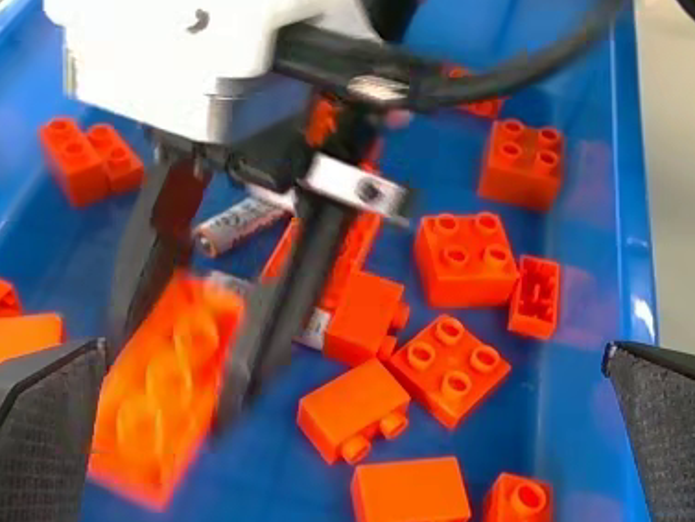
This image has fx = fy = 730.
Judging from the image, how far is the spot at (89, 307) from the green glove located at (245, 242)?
not in frame
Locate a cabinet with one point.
not in this picture
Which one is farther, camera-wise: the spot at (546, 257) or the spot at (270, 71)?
the spot at (546, 257)
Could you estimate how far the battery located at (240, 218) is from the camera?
26.8 cm
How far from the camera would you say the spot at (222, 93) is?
14.2 cm
